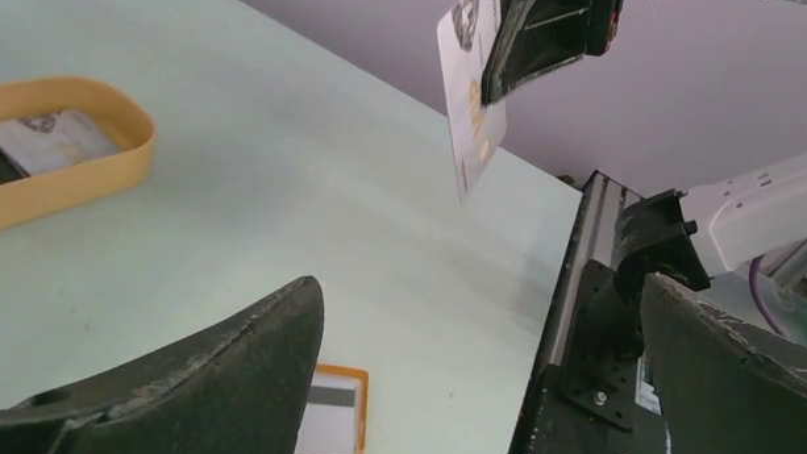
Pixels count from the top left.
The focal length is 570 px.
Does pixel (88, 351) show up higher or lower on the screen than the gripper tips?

lower

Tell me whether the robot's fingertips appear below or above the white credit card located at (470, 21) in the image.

below

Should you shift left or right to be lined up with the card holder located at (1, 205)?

left

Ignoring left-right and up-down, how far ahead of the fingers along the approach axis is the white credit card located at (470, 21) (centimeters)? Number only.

10.6

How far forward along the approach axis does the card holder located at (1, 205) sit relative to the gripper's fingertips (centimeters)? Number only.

15.3

